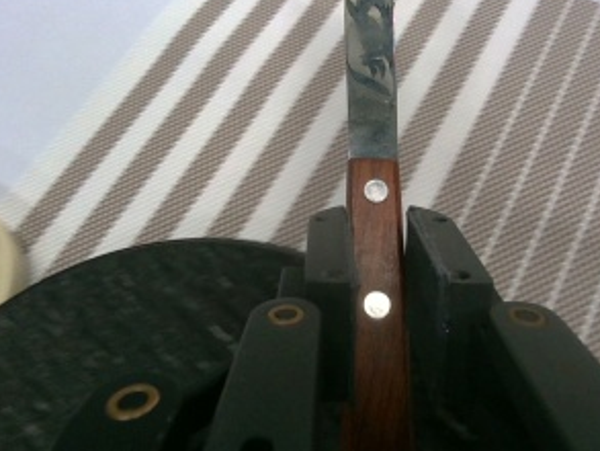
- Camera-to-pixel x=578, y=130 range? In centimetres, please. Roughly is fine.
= 16
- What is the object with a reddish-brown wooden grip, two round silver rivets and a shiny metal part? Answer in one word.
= Knife
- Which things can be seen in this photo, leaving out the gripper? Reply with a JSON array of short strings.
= ["knife with a wooden handle", "dark round plate-like object", "striped woven mat", "pale yellowish object at the left edge"]
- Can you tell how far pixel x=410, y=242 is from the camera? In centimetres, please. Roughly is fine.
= 9
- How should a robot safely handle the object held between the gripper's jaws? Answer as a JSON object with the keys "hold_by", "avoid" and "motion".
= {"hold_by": "the wooden handle", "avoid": "touching the blade or pointing it at people", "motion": "slow and steady with a firm grip"}
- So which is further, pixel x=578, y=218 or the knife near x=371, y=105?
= pixel x=578, y=218
